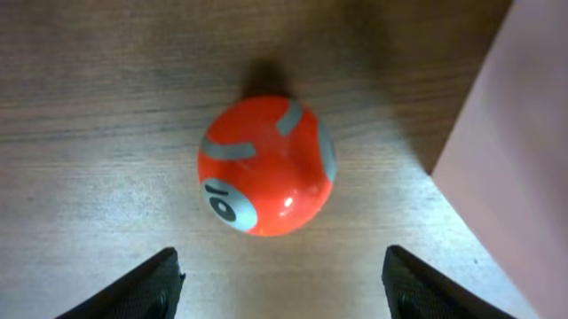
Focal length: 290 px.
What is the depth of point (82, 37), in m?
0.136
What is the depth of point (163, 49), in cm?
13.8
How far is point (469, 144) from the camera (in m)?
0.136
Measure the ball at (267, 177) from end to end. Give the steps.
Actual span: about 5.6 cm
Edges: (267, 96), (267, 236)
Span in the image = 236 - 96 = 140 px
